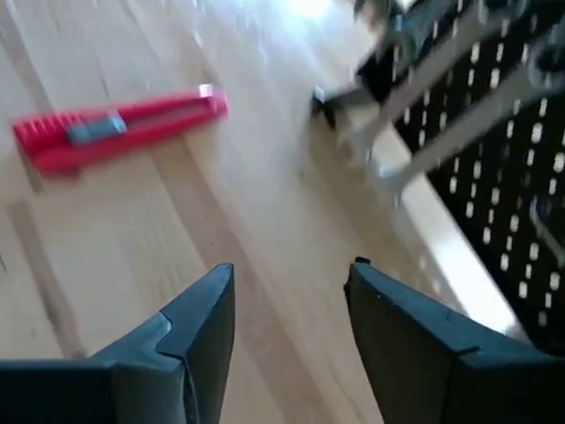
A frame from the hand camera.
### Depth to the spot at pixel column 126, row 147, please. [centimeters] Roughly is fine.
24 centimeters

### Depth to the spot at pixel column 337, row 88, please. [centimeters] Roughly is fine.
39 centimeters

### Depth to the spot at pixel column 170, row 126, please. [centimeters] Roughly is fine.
26 centimeters

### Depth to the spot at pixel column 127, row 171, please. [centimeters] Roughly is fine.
23 centimeters

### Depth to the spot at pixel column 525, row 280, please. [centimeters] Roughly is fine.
32 centimeters

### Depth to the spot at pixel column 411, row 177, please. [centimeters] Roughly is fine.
24 centimeters

